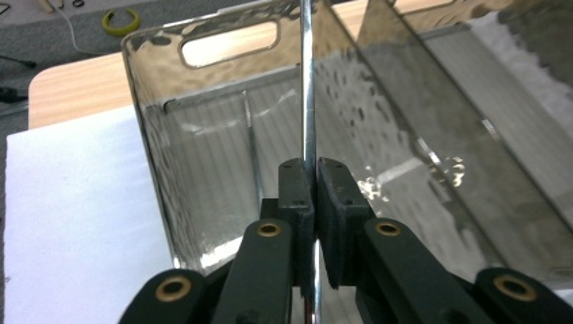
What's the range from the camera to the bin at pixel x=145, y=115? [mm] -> 184mm
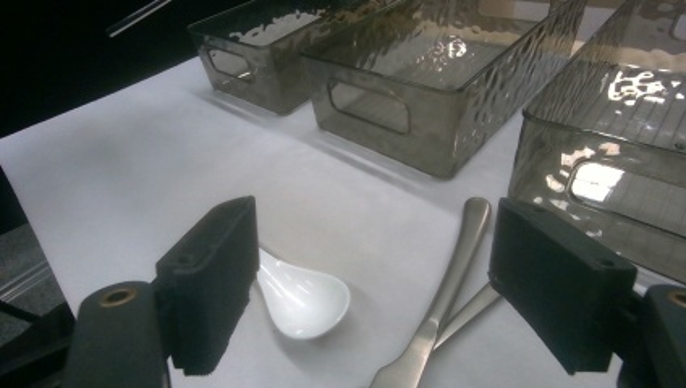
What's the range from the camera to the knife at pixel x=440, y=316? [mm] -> 190mm
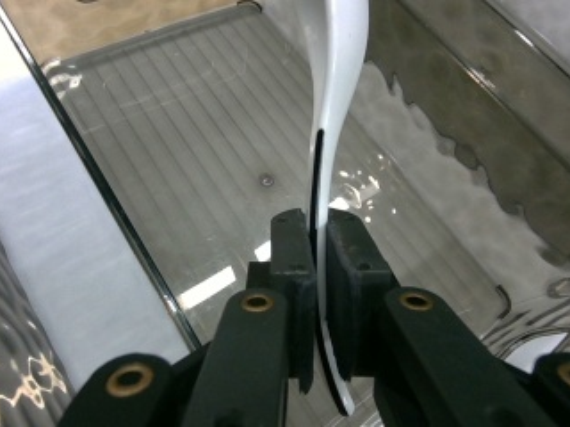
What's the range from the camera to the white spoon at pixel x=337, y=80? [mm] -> 94mm
